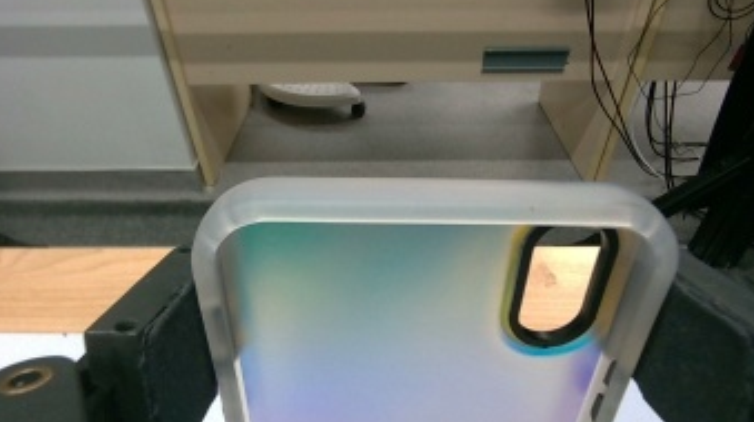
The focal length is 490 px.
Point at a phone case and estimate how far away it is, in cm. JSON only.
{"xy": [392, 398], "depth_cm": 8.6}
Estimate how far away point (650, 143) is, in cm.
153.2
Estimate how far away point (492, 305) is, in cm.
7.6
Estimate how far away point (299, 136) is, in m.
1.734
